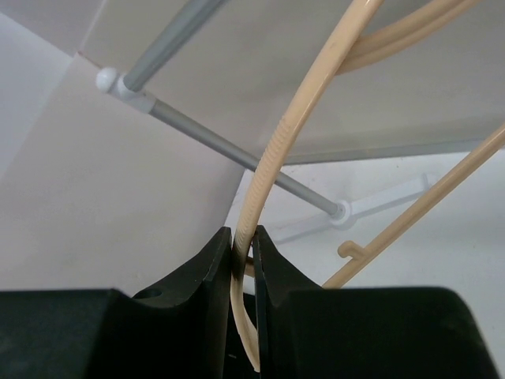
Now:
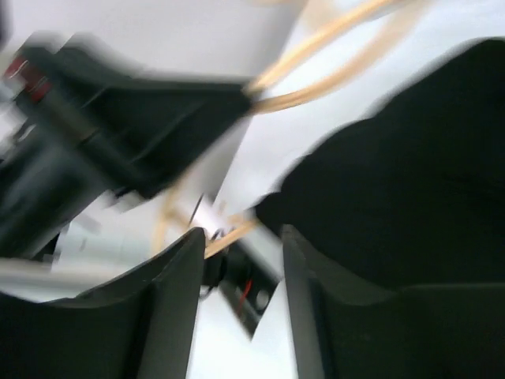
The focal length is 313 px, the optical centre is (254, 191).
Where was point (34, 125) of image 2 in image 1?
moved
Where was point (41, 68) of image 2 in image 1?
moved
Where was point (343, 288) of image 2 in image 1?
on the gripper
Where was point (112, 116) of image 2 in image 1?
moved
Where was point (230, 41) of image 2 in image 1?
[167, 246]
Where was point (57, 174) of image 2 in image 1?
moved
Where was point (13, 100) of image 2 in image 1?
moved
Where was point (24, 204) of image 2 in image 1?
moved
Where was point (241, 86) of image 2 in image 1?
moved
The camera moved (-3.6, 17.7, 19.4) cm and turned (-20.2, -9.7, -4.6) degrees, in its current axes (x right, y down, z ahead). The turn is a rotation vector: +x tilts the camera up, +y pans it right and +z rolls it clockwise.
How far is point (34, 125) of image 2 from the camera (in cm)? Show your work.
Same point in image 1: it moved, so can't triangulate
Estimated depth ≈ 16.1 cm
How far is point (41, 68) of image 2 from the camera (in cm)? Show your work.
Same point in image 1: it moved, so can't triangulate
Estimated depth ≈ 15.2 cm
